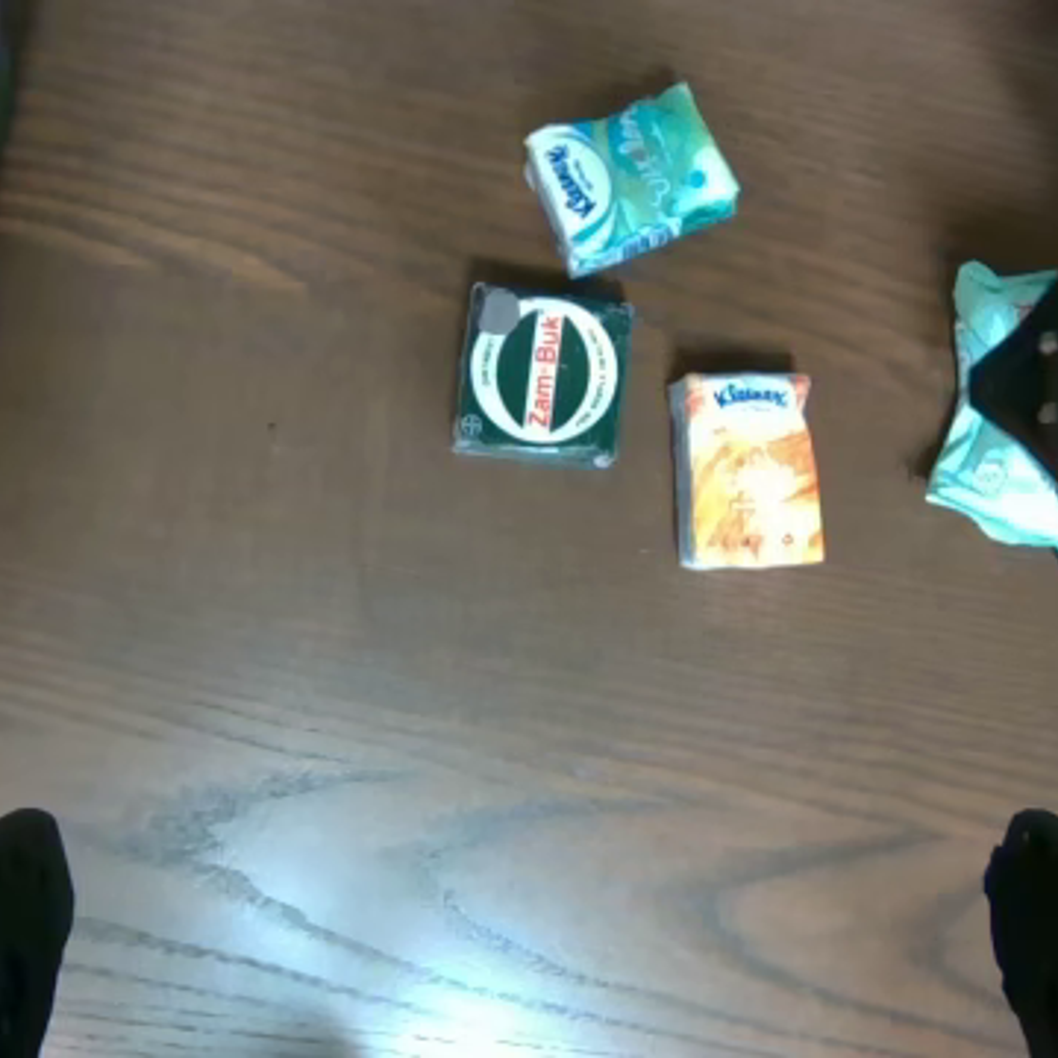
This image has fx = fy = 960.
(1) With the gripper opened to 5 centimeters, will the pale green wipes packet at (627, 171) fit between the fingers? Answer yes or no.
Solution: No.
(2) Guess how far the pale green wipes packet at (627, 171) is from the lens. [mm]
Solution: 357 millimeters.
